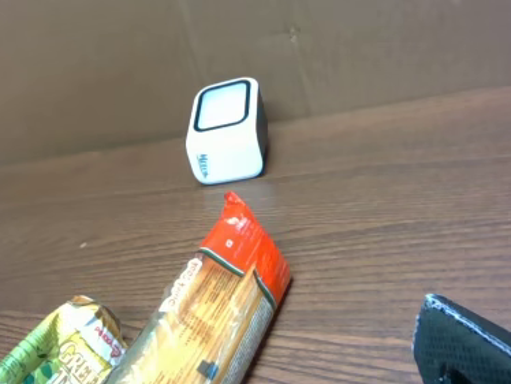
Gripper needs to go left or right to reach the green packet at 60,355? Tell me briefly.
The green packet at 60,355 lies to the gripper's left.

Gripper needs to go left or right to reach the pasta packet at 223,308? Tell me briefly.
The pasta packet at 223,308 lies to the gripper's right.

Measured only along the gripper's pointing direction, how far away from the fingertips is the pasta packet at 223,308? Use a full sentence.
The axial distance from the jaws to the pasta packet at 223,308 is 15.8 cm.

Up or down in the image to point at the green packet at 60,355? Use a full sentence.
In the wrist camera frame, the gripper points at the green packet at 60,355 by going down.

